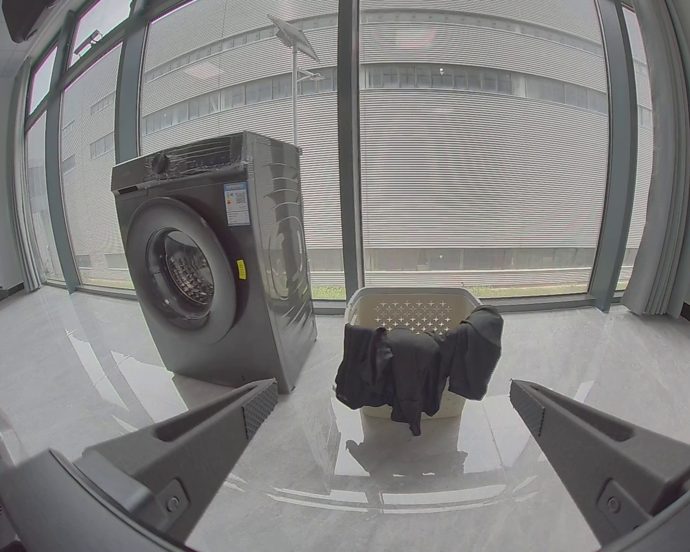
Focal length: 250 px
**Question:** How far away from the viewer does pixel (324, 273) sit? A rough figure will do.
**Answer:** Estimated at 137 centimetres.

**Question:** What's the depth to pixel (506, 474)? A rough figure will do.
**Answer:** That's 47 centimetres.

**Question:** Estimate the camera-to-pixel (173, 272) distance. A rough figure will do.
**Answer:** It's 84 centimetres away.

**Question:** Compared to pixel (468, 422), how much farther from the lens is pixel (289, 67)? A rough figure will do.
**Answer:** Looks like 36 centimetres.

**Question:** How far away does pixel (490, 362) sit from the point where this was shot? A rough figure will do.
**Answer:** The camera is 50 centimetres from pixel (490, 362).

